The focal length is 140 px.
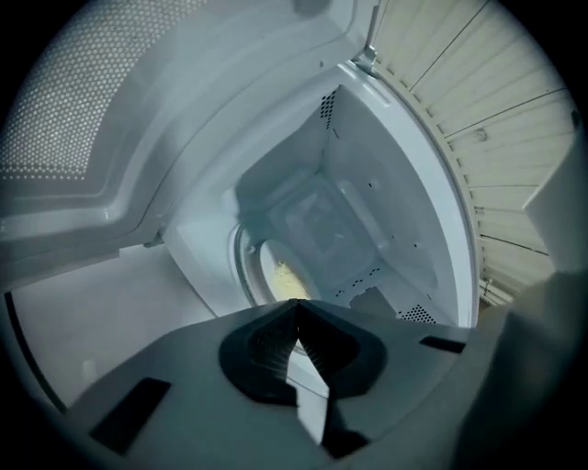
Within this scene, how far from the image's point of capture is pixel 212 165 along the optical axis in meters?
0.07

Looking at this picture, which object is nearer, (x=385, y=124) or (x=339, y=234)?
(x=385, y=124)

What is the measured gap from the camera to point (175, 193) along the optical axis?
73mm

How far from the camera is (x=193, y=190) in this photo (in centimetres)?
8.2

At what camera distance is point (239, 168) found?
9.5 cm

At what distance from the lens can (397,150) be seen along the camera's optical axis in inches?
2.83

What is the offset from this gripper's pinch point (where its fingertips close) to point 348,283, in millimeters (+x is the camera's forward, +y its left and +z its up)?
(222, -131, -74)

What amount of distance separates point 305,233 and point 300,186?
0.11m

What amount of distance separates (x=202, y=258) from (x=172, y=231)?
36 millimetres

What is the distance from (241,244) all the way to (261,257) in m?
0.03

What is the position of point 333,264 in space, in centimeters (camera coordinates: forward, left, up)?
(34.2, -9.8, -7.9)

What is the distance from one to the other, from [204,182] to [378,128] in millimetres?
124

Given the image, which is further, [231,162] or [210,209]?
[210,209]

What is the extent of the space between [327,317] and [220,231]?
0.14 metres

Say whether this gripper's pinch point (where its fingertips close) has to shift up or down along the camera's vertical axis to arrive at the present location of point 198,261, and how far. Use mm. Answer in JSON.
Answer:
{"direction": "up", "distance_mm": 30}

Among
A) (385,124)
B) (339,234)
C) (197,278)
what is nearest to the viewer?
(385,124)

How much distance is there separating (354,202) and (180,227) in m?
0.29

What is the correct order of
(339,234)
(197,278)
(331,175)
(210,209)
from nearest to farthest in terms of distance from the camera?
(197,278) → (210,209) → (331,175) → (339,234)

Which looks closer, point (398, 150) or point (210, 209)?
point (398, 150)

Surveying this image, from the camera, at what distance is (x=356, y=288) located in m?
0.30

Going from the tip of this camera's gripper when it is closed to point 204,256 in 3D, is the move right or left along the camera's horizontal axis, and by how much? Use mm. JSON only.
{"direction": "left", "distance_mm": 87}

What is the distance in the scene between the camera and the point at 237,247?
0.15m

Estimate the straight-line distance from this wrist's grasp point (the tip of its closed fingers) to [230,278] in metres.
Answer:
0.07

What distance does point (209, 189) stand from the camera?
0.296 ft

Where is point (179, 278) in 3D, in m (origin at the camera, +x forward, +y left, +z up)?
(0.110, 0.113, -0.044)

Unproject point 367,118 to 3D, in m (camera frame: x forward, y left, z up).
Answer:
(0.073, -0.050, 0.080)

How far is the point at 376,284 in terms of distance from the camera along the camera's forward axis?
26.9cm
